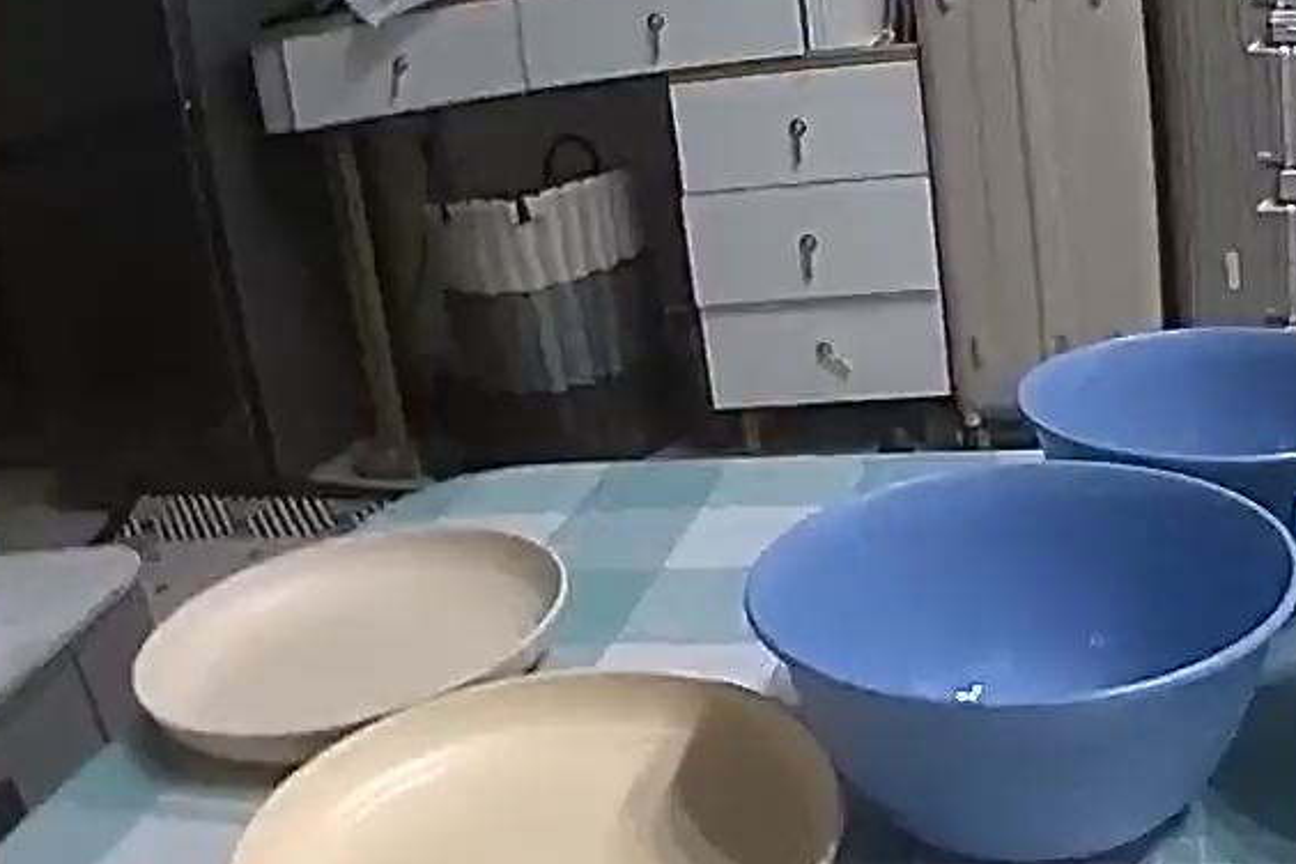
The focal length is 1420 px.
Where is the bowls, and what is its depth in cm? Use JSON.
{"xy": [1016, 649], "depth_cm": 49.5}
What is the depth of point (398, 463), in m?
2.223
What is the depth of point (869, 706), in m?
0.371
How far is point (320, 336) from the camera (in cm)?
224.7
